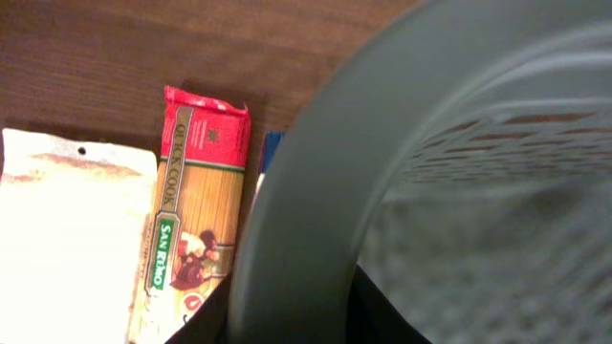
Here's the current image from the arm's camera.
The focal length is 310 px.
**Question:** camera to point (137, 283) distance pls
**Answer:** approximately 12.3 in

**Question:** Can you tell how far point (441, 214) is from the camera?
**Answer:** approximately 12.4 in

**Question:** Distance of point (513, 217) from camera < 8.1 in?
**Answer:** no

**Question:** Depth reading at point (207, 292)?
**Answer:** approximately 11.7 in

**Question:** Quick one: depth of point (61, 295)?
**Answer:** approximately 12.2 in

**Question:** Is it more than 26 in from the camera to point (164, 111)?
**Answer:** no

